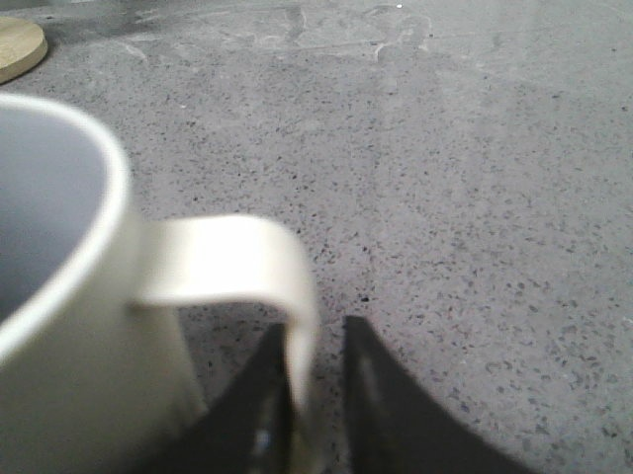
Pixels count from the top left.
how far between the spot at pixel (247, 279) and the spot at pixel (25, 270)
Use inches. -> About 2.9 in, straight-line.
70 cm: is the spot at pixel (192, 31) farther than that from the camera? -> No.
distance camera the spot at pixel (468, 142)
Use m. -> Maybe 0.255 m.
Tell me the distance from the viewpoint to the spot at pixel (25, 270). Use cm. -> About 11.9 cm from the camera.
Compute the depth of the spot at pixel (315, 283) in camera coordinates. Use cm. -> Its depth is about 18.2 cm.
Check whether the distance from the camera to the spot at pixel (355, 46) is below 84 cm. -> Yes.
